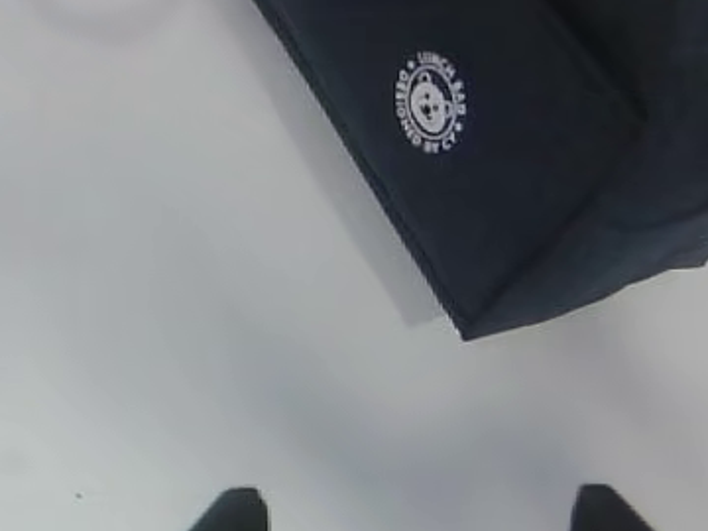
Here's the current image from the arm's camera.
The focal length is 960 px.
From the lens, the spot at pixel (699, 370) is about 38.2 cm away.
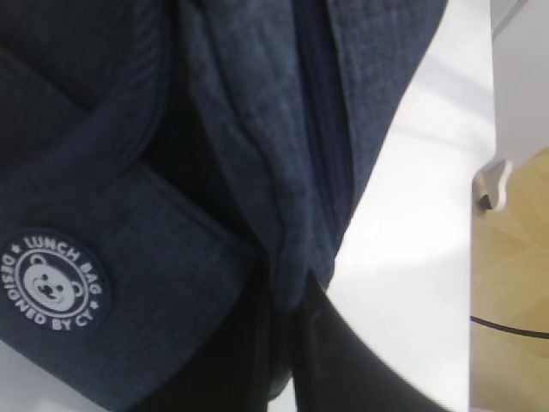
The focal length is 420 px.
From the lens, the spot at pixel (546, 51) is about 109.5 cm away.
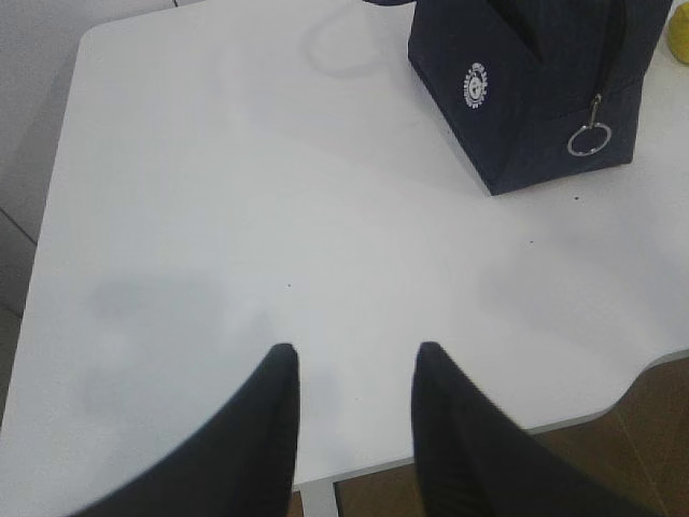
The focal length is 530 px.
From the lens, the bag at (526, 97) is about 37.6 cm away.
